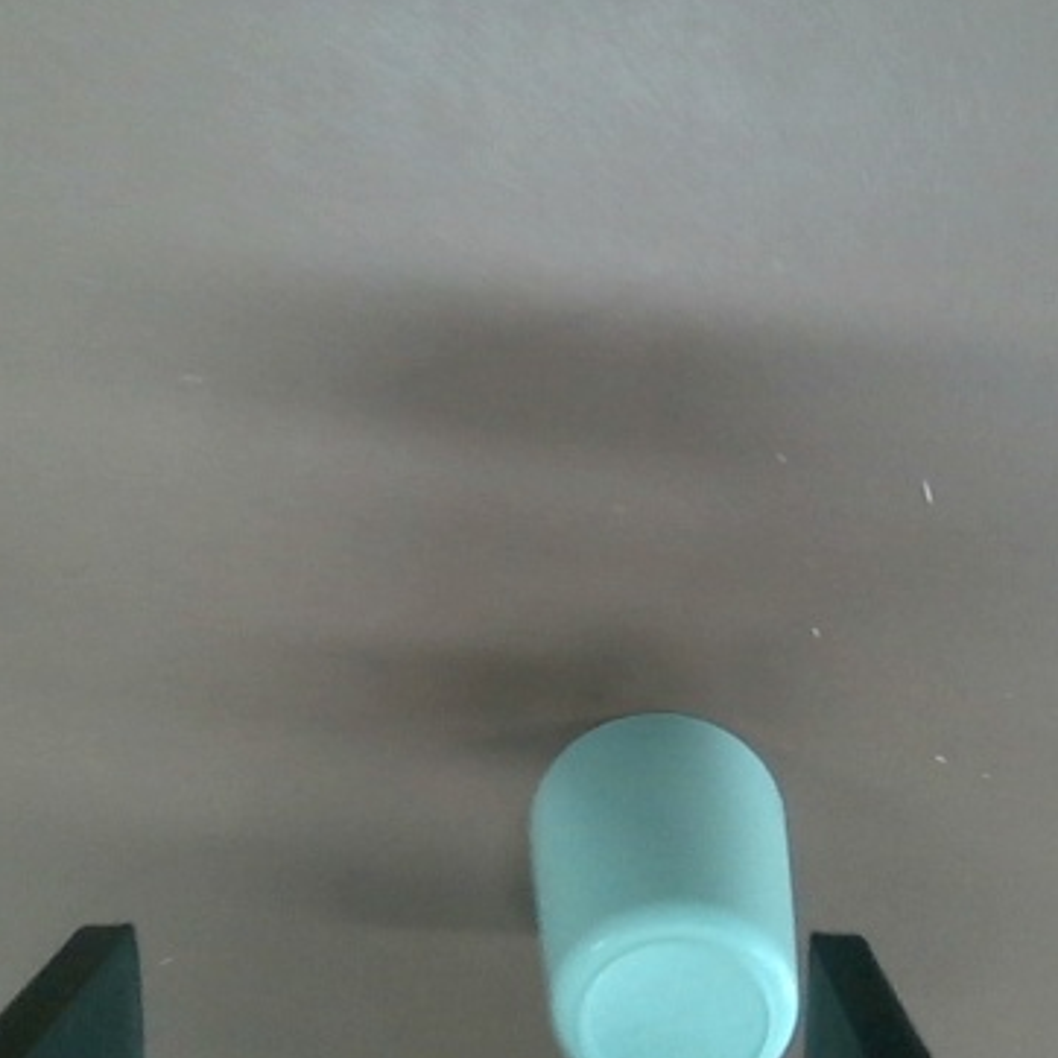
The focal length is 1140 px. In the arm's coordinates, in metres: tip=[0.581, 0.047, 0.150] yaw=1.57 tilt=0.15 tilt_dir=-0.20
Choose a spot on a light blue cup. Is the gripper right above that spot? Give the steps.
Light blue cup: at (659, 813)
Going straight down, the gripper lands at: (531, 616)
Gap right in the image ~ 0.033 m
Gap up in the image ~ -0.039 m
Image right, in the arm's axes = (cos(yaw), sin(yaw)) = (cos(1.57), sin(1.57)) = (0.001, 1.000)
Image up, in the arm's axes = (-sin(yaw), cos(yaw)) = (-1.000, 0.001)
Move = gap right * image right + gap up * image up = 0.033 * (0.001, 1.000) + (-0.039) * (-1.000, 0.001) = (0.039, 0.033) m
Goal = tip + move = (0.581, 0.047) + (0.039, 0.033) = (0.620, 0.080) m
Distance to move = sqrt(0.039**2 + 0.033**2) = 0.051 m
Lined up (within 0.02 m)? 0.051 >= 0.02, so no
